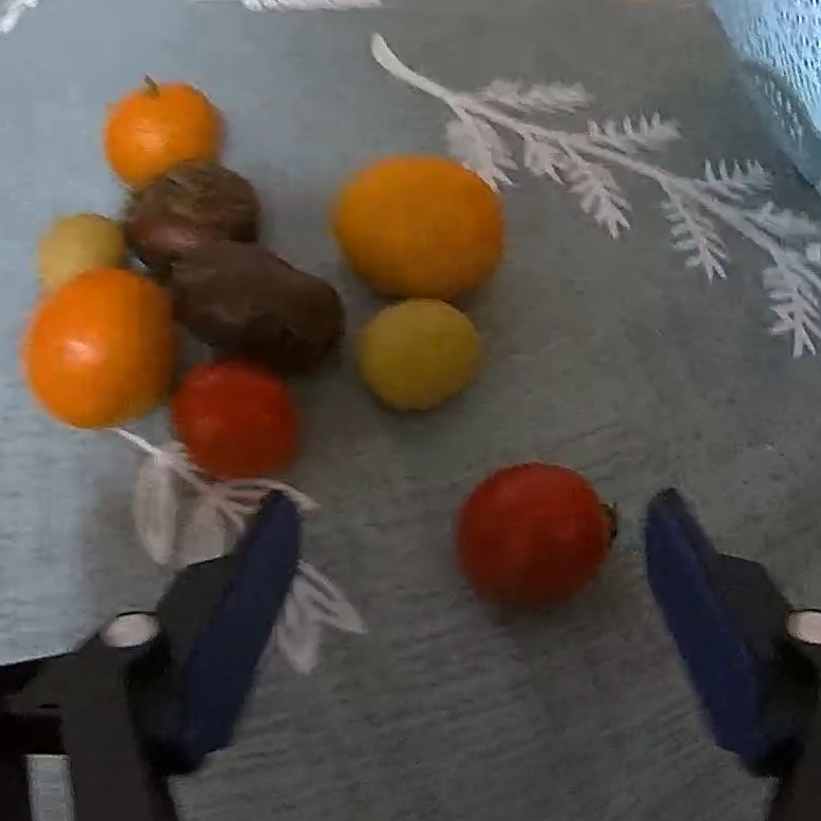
**Question:** In a horizontally flipped copy of this photo, which side of the orange at (101, 339) would the tomato at (535, 530) be on: left or right?
**Answer:** Left

**Question:** Project the centers of the orange at (101, 339) and the tomato at (535, 530) onto the image's horizontal axis. Which end of the resulting interval, right or left, comes from the tomato at (535, 530)?
**Answer:** Right

